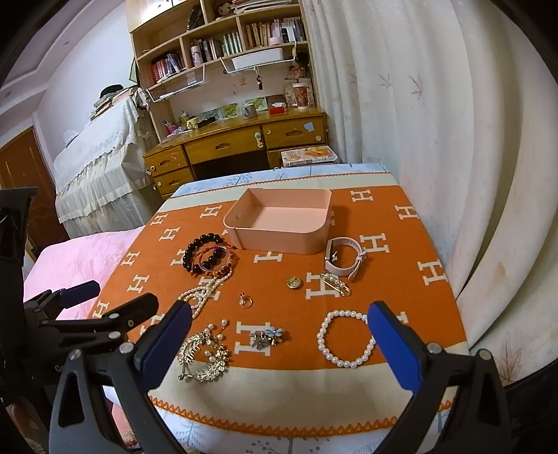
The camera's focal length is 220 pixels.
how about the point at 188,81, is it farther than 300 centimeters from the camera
Nope.
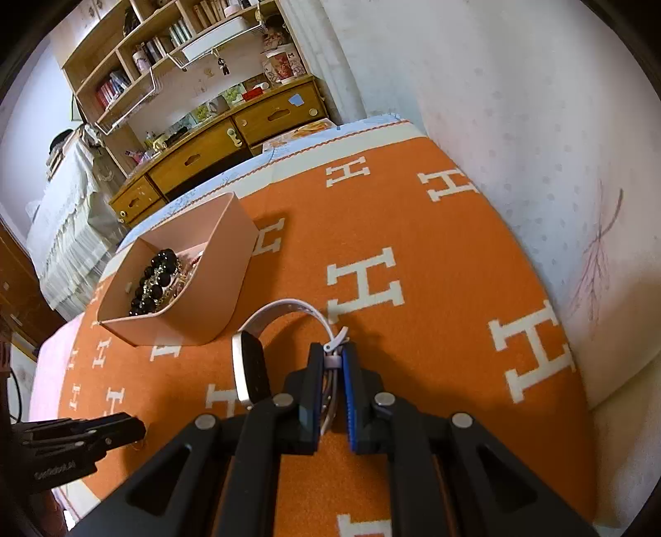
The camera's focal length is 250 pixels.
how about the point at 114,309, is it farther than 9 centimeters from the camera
Yep.
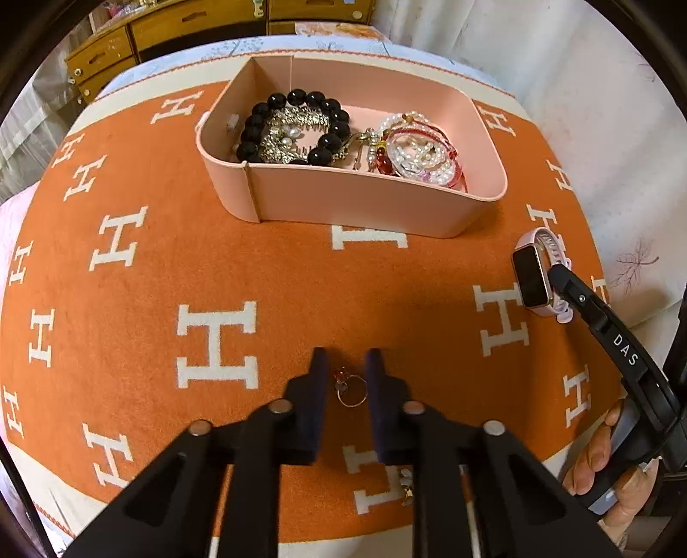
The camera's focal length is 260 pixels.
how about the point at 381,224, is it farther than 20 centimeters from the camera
Nope.
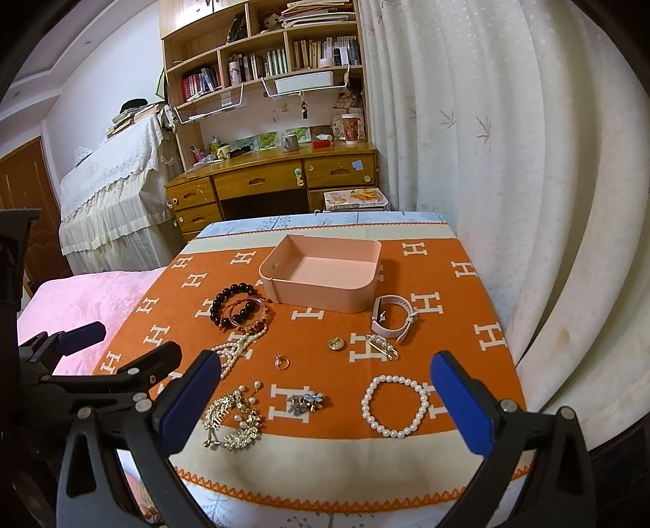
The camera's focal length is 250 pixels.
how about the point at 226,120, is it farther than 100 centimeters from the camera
Yep.
